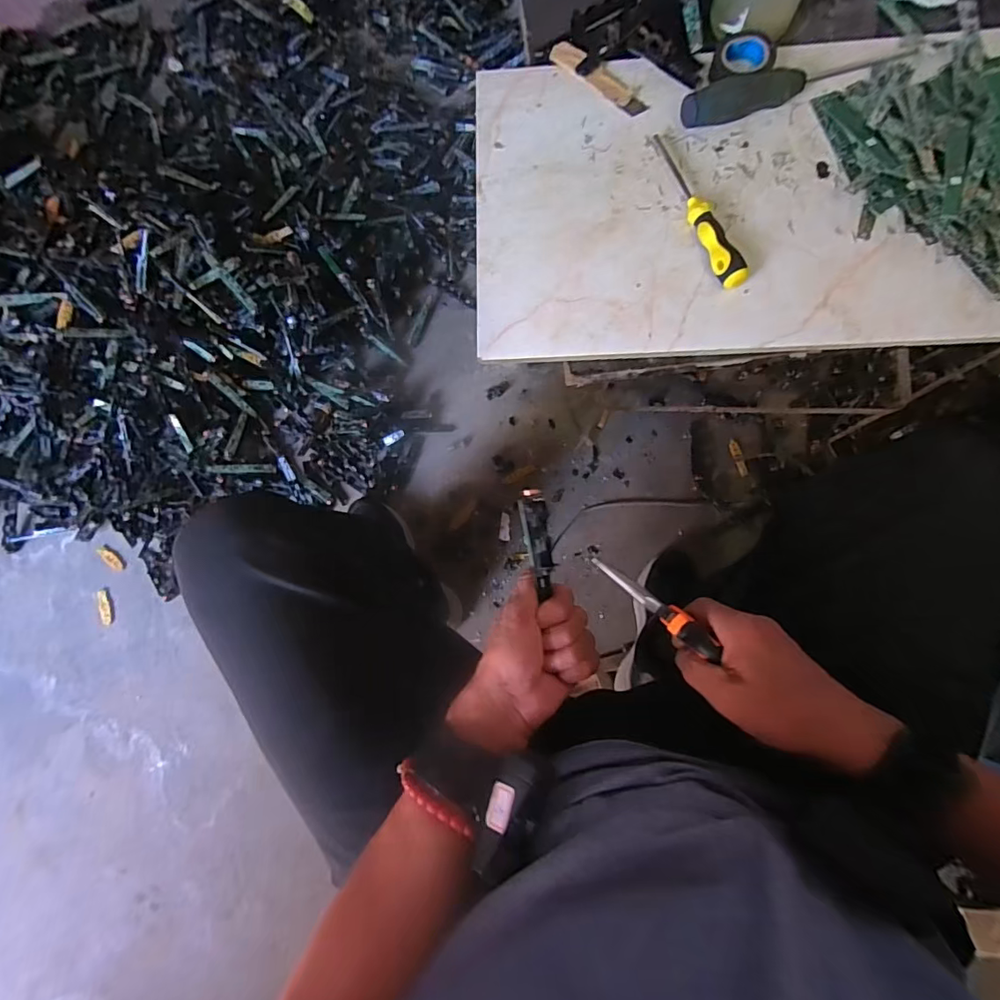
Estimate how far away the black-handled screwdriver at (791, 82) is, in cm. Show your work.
Edge pixels: (686, 128), (912, 52)
Actual size across the view ≈ 20.9 cm
Size in the image = sqrt((912 - 686)^2 + (128 - 52)^2) = 238 px
Focal length ≈ 500 px
Depth = focal length * actual size / size in the image = 500 * 20.9 / 238 = 43.9 cm
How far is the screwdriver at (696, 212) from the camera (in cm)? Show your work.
Edge pixels: (651, 137), (743, 283)
Actual size across the view ≈ 14.6 cm
Size in the image = sqrt((743 - 651)^2 + (283 - 137)^2) = 173 px
Depth = focal length * actual size / size in the image = 500 * 14.6 / 173 = 42.2 cm
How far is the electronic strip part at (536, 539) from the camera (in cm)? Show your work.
Edge pixels: (529, 489), (548, 599)
Actual size across the view ≈ 8.5 cm
Size in the image = sqrt((548 - 529)^2 + (599 - 489)^2) = 112 px
Depth = focal length * actual size / size in the image = 500 * 8.5 / 112 = 37.9 cm
